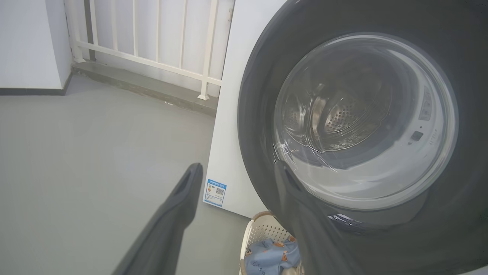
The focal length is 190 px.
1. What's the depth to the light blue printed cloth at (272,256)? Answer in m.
approx. 0.423 m
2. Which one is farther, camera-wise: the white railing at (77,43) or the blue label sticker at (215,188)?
the white railing
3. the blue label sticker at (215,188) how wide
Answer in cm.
approx. 6.1 cm
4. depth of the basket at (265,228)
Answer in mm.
approx. 518 mm
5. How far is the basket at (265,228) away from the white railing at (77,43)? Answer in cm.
approx. 167.9 cm
